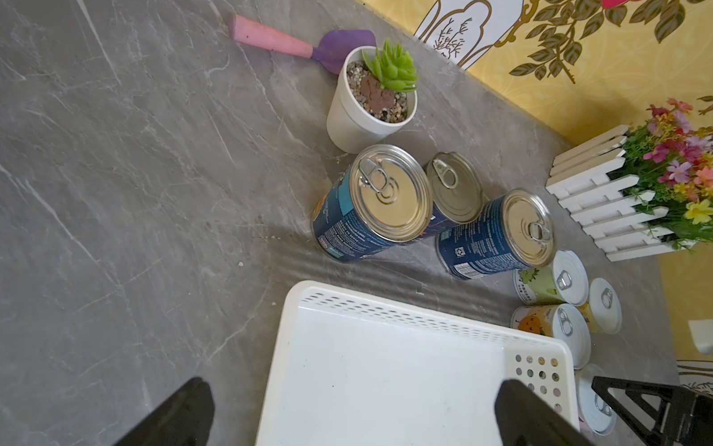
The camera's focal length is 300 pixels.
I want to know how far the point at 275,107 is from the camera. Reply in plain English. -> Its depth is about 36.3 cm.
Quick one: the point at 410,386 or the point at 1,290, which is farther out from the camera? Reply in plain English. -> That would be the point at 410,386.
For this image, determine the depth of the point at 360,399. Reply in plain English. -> The camera is 31.4 cm from the point at 360,399.
